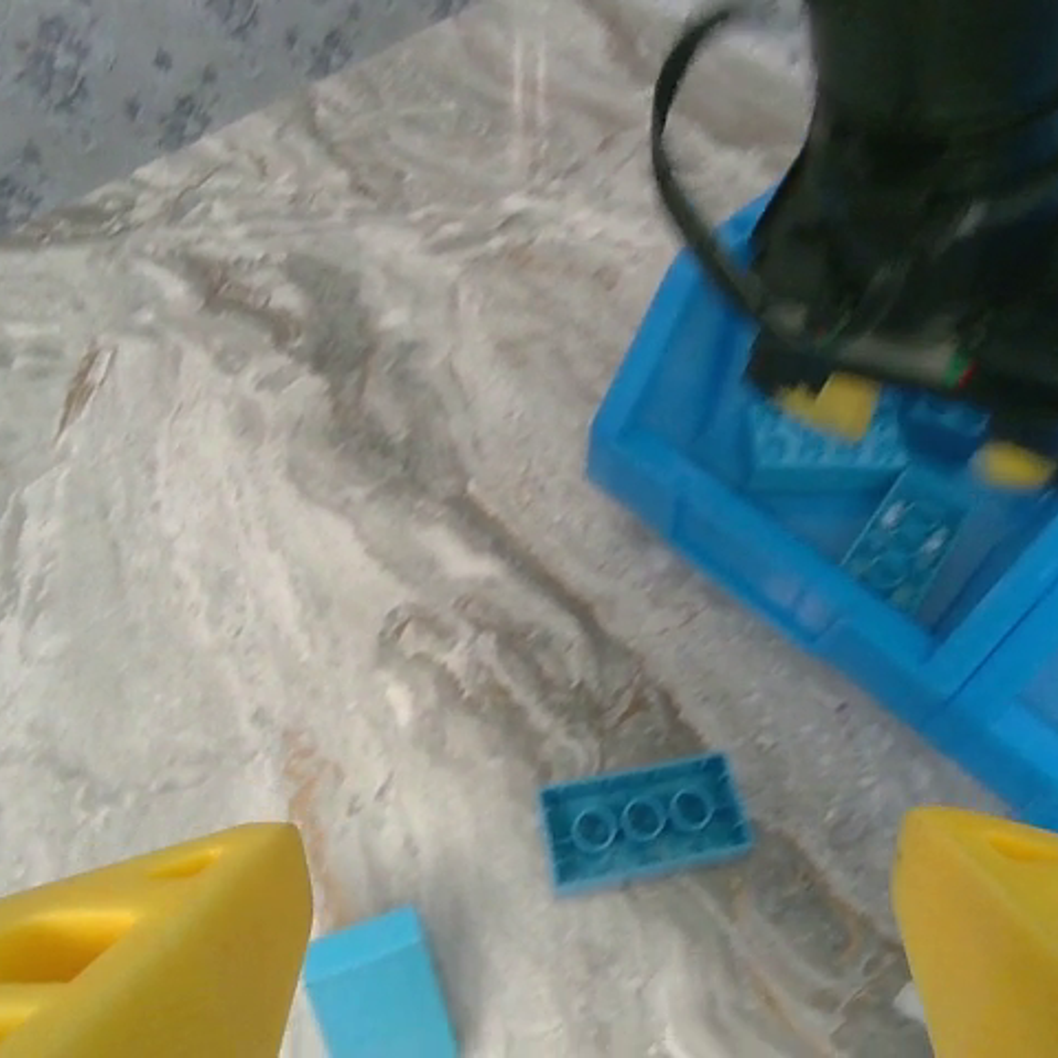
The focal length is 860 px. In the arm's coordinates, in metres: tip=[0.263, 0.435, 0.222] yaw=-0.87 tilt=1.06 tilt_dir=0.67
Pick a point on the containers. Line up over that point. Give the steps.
Containers: pixel (768, 552)
Going straight down, the gripper lands at: (559, 1034)
Offset right in the picture ≈ 0.067 m
Offset up in the picture ≈ 0.137 m
Picture right, in the arm's axes = (cos(yaw), sin(yaw)) = (cos(-0.87), sin(-0.87)) = (0.645, -0.764)
Picture up, in the arm's axes = (-sin(yaw), cos(yaw)) = (0.764, 0.645)
Move = offset right × picture right + offset up × picture up = 0.067 × (0.645, -0.764) + 0.137 × (0.764, 0.645) = (0.148, 0.037) m
New position = tip + move = (0.263, 0.435) + (0.148, 0.037) = (0.411, 0.472) m
Length of the move = √(0.148² + 0.037²) = 0.153 m
Lined up before moving (within 0.02 m)? 0.153 ≥ 0.02, so no
